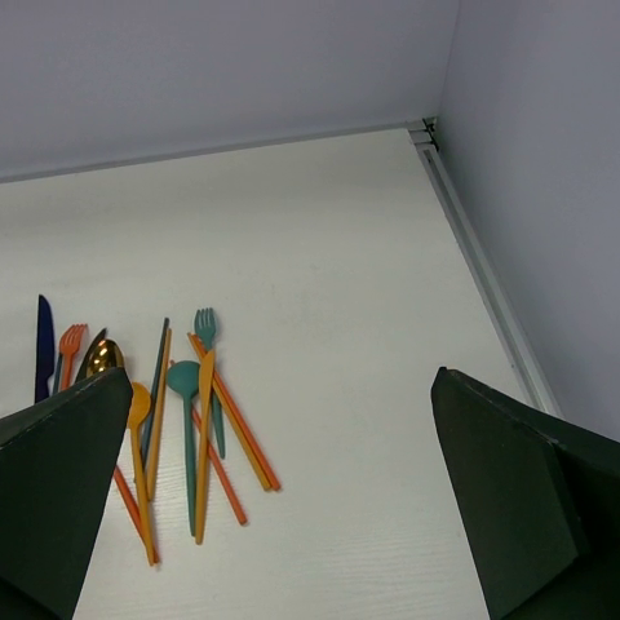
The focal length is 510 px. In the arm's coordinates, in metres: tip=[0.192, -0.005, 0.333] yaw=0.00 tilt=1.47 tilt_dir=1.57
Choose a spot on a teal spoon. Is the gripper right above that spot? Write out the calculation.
Teal spoon: pixel (182, 377)
Where the gripper would land: (308, 562)
Error right in the image ≈ -0.122 m
Error up in the image ≈ 0.172 m
Image right, in the arm's axes = (cos(yaw), sin(yaw)) = (cos(0.00), sin(0.00)) = (1.000, 0.000)
Image up, in the arm's axes = (-sin(yaw), cos(yaw)) = (0.000, 1.000)
Move = error right × image right + error up × image up = -0.122 × (1.000, 0.000) + 0.172 × (0.000, 1.000) = (-0.122, 0.172) m
Target = tip + move = (0.192, -0.005) + (-0.122, 0.172) = (0.070, 0.167) m
Length of the move = √((-0.122)² + 0.172²) = 0.211 m
Lined up (within 0.02 m)? 0.211 ≥ 0.02, so no
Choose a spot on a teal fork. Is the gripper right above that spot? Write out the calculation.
Teal fork: pixel (206, 317)
Where the gripper would land: (308, 562)
Error right in the image ≈ -0.105 m
Error up in the image ≈ 0.249 m
Image right, in the arm's axes = (cos(yaw), sin(yaw)) = (cos(0.00), sin(0.00)) = (1.000, 0.000)
Image up, in the arm's axes = (-sin(yaw), cos(yaw)) = (0.000, 1.000)
Move = error right × image right + error up × image up = -0.105 × (1.000, 0.000) + 0.249 × (0.000, 1.000) = (-0.105, 0.249) m
Target = tip + move = (0.192, -0.005) + (-0.105, 0.249) = (0.087, 0.244) m
Length of the move = √((-0.105)² + 0.249²) = 0.270 m
Lined up (within 0.02 m)? 0.270 ≥ 0.02, so no
